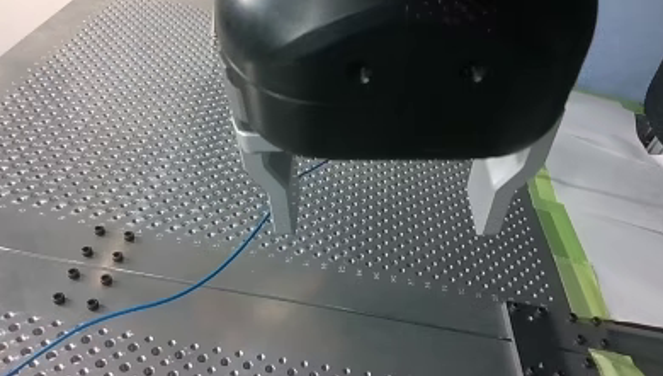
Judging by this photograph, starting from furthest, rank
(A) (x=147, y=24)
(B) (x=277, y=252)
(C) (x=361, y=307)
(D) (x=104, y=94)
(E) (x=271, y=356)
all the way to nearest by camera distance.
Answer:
(A) (x=147, y=24) → (D) (x=104, y=94) → (B) (x=277, y=252) → (C) (x=361, y=307) → (E) (x=271, y=356)

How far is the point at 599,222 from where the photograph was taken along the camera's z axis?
0.745m

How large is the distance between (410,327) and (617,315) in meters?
0.270

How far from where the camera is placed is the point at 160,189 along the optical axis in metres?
0.611

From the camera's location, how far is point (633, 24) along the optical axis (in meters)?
1.274

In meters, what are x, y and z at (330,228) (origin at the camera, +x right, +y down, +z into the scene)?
(-0.001, 0.049, 0.618)

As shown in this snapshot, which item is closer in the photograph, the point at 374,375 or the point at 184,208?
the point at 374,375

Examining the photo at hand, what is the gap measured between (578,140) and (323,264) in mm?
613

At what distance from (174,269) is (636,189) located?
0.743 metres

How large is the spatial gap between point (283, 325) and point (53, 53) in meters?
0.573

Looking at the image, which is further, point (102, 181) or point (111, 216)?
point (102, 181)

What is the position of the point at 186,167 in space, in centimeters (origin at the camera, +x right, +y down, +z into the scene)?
(-18.1, -2.5, 65.0)

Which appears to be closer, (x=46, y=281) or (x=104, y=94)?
(x=46, y=281)

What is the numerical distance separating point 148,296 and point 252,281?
100mm

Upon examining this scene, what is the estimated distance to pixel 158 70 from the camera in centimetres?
81.4

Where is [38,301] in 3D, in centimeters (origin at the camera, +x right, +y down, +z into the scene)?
(-26.2, 10.2, 46.8)

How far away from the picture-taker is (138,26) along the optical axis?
911 mm

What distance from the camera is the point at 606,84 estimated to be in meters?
1.208

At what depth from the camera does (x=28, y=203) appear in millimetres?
556

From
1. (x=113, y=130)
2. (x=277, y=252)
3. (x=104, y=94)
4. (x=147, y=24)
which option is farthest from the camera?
(x=147, y=24)

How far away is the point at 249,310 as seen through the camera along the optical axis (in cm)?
50.6

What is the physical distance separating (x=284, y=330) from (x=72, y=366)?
0.595ft

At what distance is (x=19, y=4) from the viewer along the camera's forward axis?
3.249 ft
